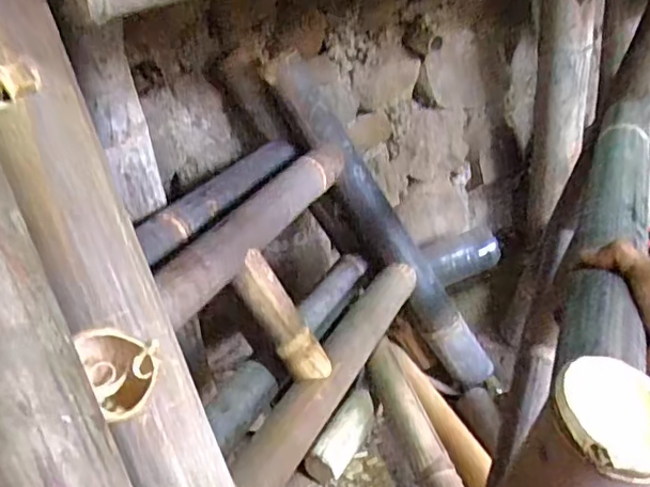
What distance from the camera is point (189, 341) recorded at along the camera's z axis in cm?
92.5

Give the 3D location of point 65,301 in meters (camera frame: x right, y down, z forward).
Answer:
(-0.143, 0.032, 0.344)

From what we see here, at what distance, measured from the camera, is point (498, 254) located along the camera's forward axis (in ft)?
3.954

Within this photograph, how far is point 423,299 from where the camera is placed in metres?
0.990

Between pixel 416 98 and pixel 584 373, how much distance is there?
2.957 ft

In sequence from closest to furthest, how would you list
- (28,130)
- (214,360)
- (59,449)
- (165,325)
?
(59,449) < (28,130) < (165,325) < (214,360)

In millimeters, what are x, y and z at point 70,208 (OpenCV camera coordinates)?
(-142, -19, 346)

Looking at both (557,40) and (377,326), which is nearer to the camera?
(377,326)

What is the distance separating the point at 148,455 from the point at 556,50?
3.445 ft

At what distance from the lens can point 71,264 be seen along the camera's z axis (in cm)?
34.5

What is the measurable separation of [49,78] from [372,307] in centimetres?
62.6

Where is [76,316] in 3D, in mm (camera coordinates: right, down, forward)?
(-139, 41, 346)

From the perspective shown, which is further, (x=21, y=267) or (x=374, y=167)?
(x=374, y=167)

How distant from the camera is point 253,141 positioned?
1.038 meters

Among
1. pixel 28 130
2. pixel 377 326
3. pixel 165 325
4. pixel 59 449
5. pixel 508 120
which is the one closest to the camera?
pixel 59 449

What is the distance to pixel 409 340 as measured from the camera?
3.521ft

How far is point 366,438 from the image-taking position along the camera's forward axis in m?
0.984

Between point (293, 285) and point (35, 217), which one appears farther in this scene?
point (293, 285)

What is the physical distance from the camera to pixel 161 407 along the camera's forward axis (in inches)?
14.22

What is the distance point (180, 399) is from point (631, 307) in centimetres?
34.1

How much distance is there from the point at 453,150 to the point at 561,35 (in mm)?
286

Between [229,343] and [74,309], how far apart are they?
0.805 metres

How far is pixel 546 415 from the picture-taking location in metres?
0.370
